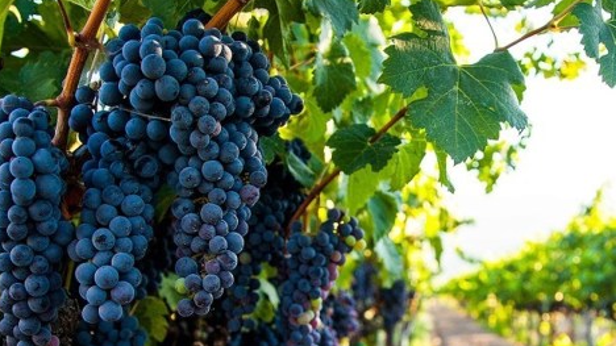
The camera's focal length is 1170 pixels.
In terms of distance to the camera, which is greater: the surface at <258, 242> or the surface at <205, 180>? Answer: the surface at <258, 242>
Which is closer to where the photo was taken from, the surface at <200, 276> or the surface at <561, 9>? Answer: the surface at <200, 276>
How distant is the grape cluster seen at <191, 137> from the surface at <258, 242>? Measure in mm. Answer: 333 mm
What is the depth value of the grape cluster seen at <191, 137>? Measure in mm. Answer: 832 mm
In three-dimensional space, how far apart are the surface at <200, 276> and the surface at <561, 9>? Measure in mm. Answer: 422 mm
